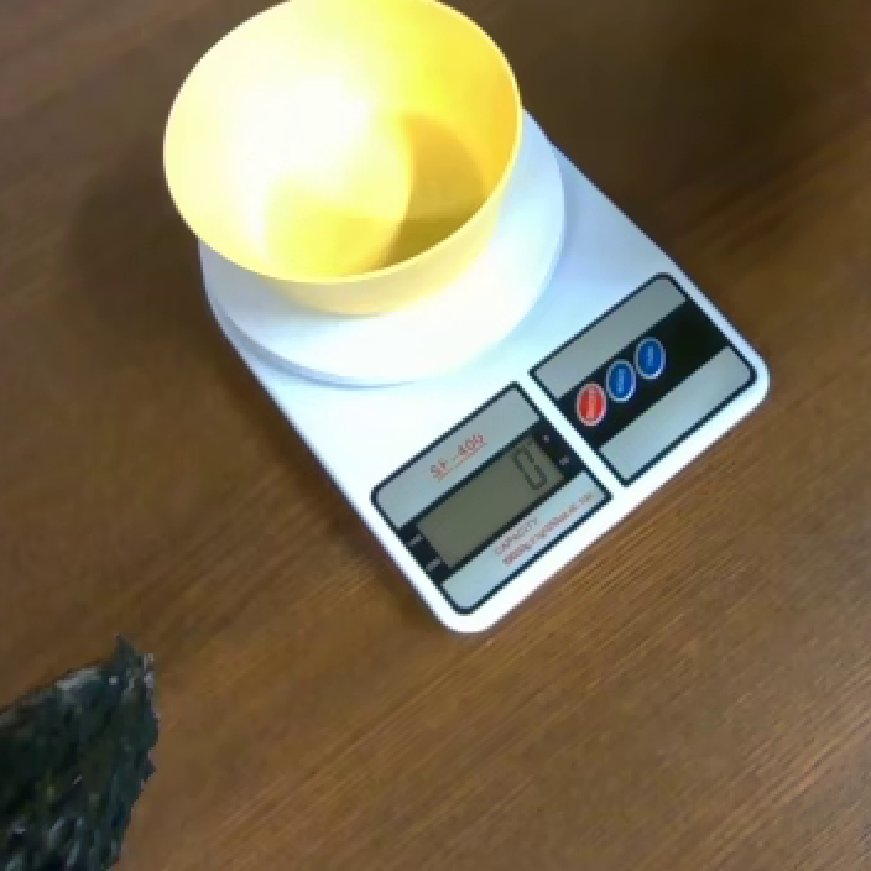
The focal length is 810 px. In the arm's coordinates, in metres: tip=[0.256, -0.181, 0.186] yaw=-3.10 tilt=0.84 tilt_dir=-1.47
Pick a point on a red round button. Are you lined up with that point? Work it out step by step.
Red round button: pixel (592, 397)
Going straight down, the gripper lands at: (570, 737)
Gap right in the picture ~ 0.010 m
Gap up in the picture ~ 0.118 m
Picture right, in the arm's axes = (cos(yaw), sin(yaw)) = (cos(-3.10), sin(-3.10)) = (-0.999, -0.042)
Picture up, in the arm's axes = (-sin(yaw), cos(yaw)) = (0.042, -0.999)
Move = gap right * picture right + gap up * picture up = 0.010 * (-0.999, -0.042) + 0.118 * (0.042, -0.999) = (-0.005, -0.118) m
New position = tip + move = (0.256, -0.181) + (-0.005, -0.118) = (0.251, -0.299) m
Length of the move = sqrt((-0.005)**2 + (-0.118)**2) = 0.118 m
Lined up (within 0.02 m)? 0.118 >= 0.02, so no
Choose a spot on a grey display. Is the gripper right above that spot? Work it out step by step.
Grey display: pixel (501, 488)
Going straight down, the gripper lands at: (570, 737)
Gap right in the picture ~ -0.024 m
Gap up in the picture ~ 0.083 m
Picture right, in the arm's axes = (cos(yaw), sin(yaw)) = (cos(-3.10), sin(-3.10)) = (-0.999, -0.042)
Picture up, in the arm's axes = (-sin(yaw), cos(yaw)) = (0.042, -0.999)
Move = gap right * picture right + gap up * picture up = -0.024 * (-0.999, -0.042) + 0.083 * (0.042, -0.999) = (0.027, -0.082) m
New position = tip + move = (0.256, -0.181) + (0.027, -0.082) = (0.283, -0.263) m
Length of the move = sqrt(0.027**2 + (-0.082)**2) = 0.086 m
Lined up (within 0.02 m)? 0.086 >= 0.02, so no
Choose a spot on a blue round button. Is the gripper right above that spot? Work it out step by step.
Blue round button: pixel (652, 360)
Going straight down, the gripper lands at: (570, 737)
Gap right in the picture ~ 0.033 m
Gap up in the picture ~ 0.133 m
Picture right, in the arm's axes = (cos(yaw), sin(yaw)) = (cos(-3.10), sin(-3.10)) = (-0.999, -0.042)
Picture up, in the arm's axes = (-sin(yaw), cos(yaw)) = (0.042, -0.999)
Move = gap right * picture right + gap up * picture up = 0.033 * (-0.999, -0.042) + 0.133 * (0.042, -0.999) = (-0.027, -0.134) m
New position = tip + move = (0.256, -0.181) + (-0.027, -0.134) = (0.229, -0.315) m
Length of the move = sqrt((-0.027)**2 + (-0.134)**2) = 0.137 m
Lined up (within 0.02 m)? 0.137 >= 0.02, so no
